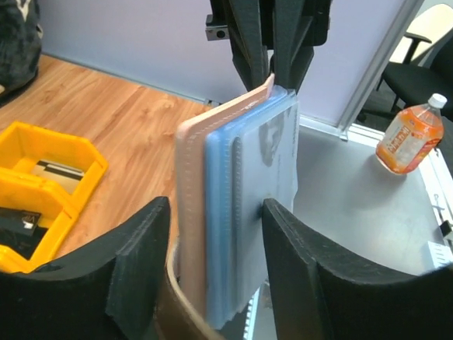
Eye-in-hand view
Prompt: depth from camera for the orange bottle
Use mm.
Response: 744 millimetres

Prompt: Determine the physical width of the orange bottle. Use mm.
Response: 103 millimetres

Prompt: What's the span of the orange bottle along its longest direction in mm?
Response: 196 millimetres

